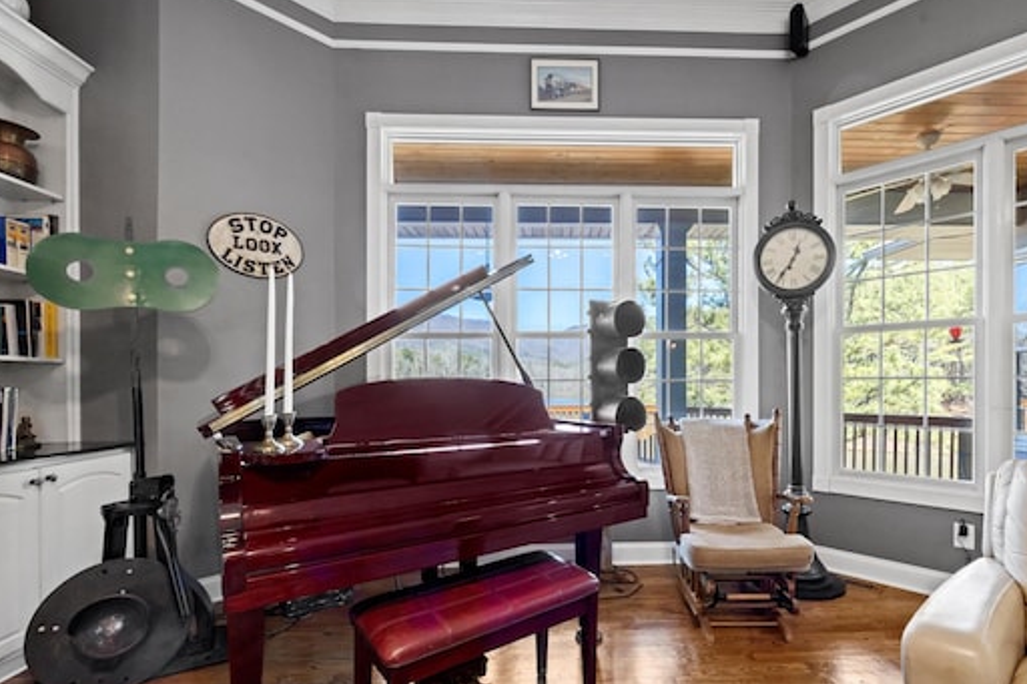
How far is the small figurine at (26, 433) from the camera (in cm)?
237.1
